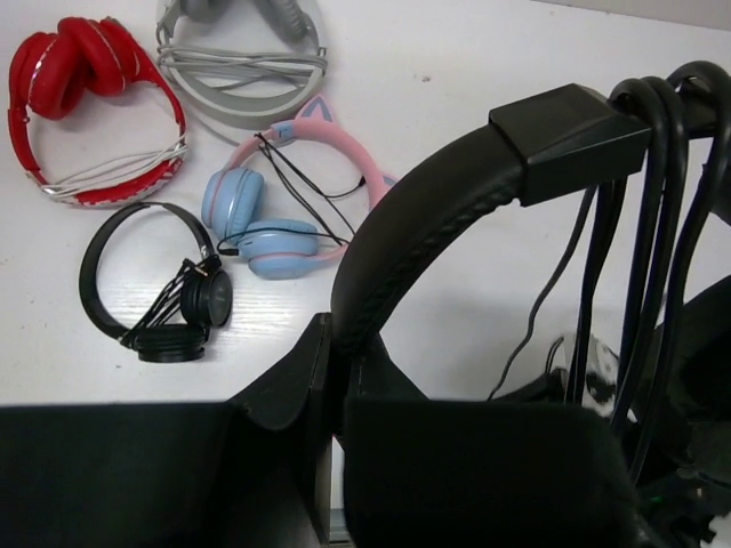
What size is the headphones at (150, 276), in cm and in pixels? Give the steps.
Actual span ≈ 16.6 cm
Edge pixels: (95, 235), (219, 326)
Span in the image = √((219 - 95)² + (326 - 235)²) = 154 px
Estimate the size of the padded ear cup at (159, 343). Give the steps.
Actual span ≈ 6.8 cm
Edge pixels: (133, 343), (203, 343)
Span in the image = 203 - 133 = 70 px
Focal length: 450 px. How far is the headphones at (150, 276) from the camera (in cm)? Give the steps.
Distance = focal length · actual span / span in the image = 450 · 16.6 / 154 = 48.5 cm
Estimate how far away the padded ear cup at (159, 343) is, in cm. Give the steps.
Distance = focal length · actual span / span in the image = 450 · 6.8 / 70 = 43.7 cm
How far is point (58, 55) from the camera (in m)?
0.45
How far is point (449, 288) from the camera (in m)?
0.58
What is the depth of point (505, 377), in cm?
57.6
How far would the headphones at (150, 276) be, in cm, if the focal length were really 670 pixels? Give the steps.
Distance = focal length · actual span / span in the image = 670 · 16.6 / 154 = 72.2 cm
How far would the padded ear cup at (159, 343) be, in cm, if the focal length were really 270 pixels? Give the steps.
Distance = focal length · actual span / span in the image = 270 · 6.8 / 70 = 26.2 cm
